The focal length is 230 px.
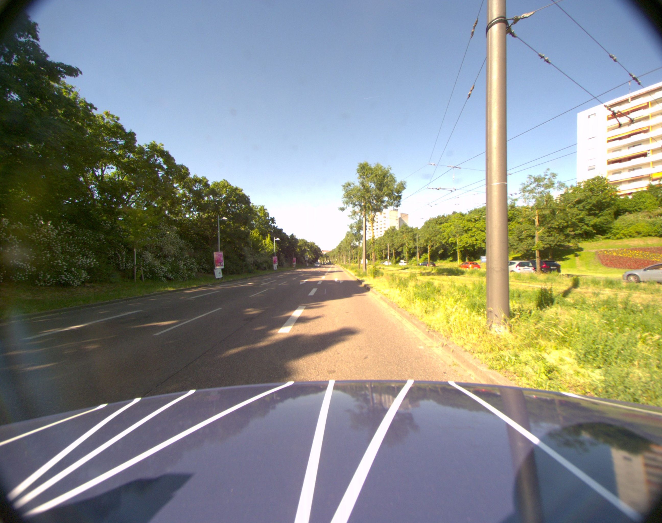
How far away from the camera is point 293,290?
14259mm

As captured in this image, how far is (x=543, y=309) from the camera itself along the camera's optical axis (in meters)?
6.80

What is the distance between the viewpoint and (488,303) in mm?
4019

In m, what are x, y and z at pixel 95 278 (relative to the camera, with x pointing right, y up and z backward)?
(-13.92, -0.86, -13.67)

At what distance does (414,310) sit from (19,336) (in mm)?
10521

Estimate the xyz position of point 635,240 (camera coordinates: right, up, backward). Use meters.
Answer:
(40.42, 3.09, -30.99)

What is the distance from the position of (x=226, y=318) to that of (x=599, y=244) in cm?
4894

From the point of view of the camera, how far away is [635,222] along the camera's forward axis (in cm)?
3184

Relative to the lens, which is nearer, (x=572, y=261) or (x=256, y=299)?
(x=256, y=299)

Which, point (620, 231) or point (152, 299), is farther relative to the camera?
point (620, 231)

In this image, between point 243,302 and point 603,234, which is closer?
point 243,302

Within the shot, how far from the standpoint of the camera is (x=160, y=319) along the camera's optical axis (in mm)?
7511

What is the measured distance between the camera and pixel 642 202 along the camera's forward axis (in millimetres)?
34647

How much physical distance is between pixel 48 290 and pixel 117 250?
5969mm

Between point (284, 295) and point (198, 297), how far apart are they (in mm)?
4806

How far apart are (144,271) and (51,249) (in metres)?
4.81

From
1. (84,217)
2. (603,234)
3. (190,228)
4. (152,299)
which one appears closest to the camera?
(152,299)

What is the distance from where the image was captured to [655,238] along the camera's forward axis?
30144 millimetres

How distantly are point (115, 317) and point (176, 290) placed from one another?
7362 millimetres

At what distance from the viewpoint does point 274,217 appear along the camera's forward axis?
182 ft

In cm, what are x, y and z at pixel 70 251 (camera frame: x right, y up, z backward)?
(-1486, 69, -1318)

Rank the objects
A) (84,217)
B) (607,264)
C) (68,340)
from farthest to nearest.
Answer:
(607,264)
(84,217)
(68,340)

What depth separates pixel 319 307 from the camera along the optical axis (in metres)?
8.83
